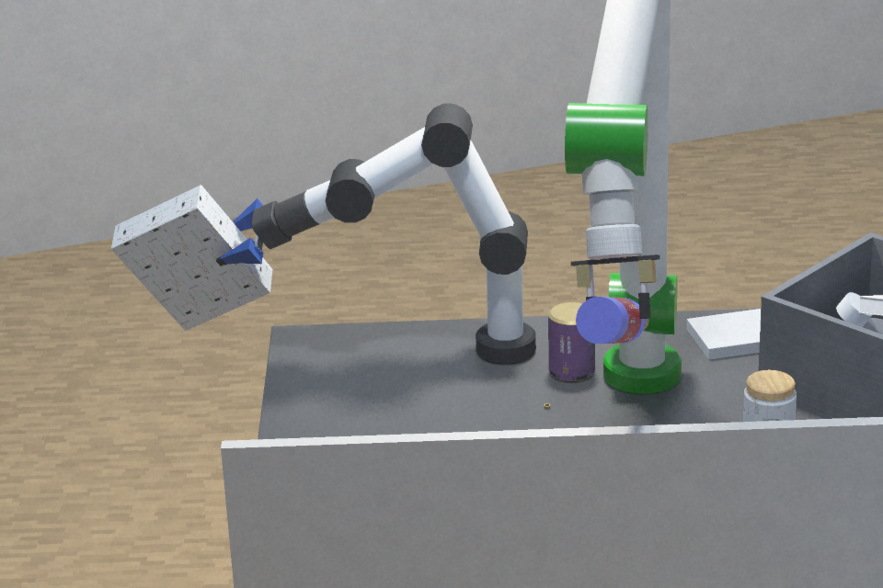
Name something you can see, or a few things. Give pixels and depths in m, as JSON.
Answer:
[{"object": "cap", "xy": [853, 310], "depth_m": 3.271}, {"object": "box", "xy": [188, 258], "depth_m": 3.377}]

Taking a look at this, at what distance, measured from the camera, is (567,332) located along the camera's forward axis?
3.30m

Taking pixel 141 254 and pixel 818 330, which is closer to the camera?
pixel 818 330

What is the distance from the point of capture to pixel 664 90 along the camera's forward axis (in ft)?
10.13

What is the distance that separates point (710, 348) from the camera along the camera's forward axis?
338.8 centimetres

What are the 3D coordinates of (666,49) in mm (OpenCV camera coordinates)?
(328, -358, 3058)

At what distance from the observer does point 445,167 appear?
328.6cm

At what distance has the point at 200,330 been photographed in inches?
201.43

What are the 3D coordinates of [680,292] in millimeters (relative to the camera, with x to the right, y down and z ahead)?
(594, -3, 5212)

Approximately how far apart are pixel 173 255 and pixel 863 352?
109.9 centimetres

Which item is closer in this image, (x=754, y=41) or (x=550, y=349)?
(x=550, y=349)

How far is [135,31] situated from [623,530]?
9.536 feet

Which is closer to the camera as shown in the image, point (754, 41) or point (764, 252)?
point (764, 252)

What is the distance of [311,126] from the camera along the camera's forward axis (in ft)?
18.57

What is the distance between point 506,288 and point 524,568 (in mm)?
615

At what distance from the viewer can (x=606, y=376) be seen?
3330mm

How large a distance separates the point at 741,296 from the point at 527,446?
2.48 meters

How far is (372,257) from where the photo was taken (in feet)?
17.88
